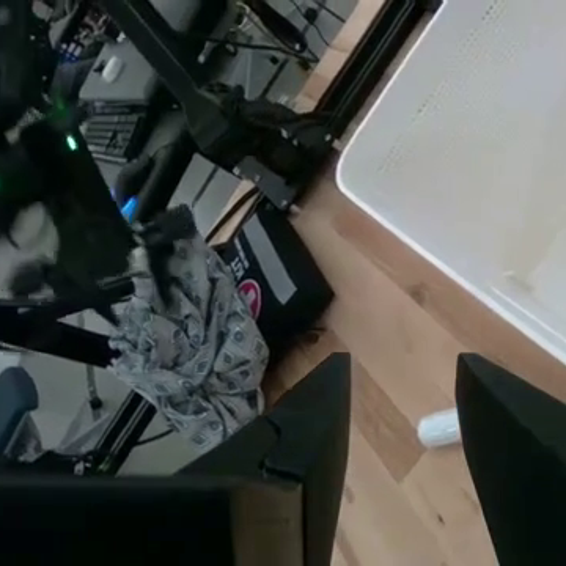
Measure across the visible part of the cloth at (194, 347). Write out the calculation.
Real size ≈ 15.1 cm
Edges: (143, 393), (245, 304)
Size in pixels = √((245 - 143)² + (393 - 304)²) = 135 px
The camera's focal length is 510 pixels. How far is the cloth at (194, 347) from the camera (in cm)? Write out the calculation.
Depth = focal length · real size / size in pixels = 510 · 15.1 / 135 = 57.0 cm
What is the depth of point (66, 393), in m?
3.178
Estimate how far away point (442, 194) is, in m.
0.358
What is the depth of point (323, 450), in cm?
7.0
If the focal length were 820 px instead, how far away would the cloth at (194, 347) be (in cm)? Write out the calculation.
Depth = focal length · real size / size in pixels = 820 · 15.1 / 135 = 91.7 cm
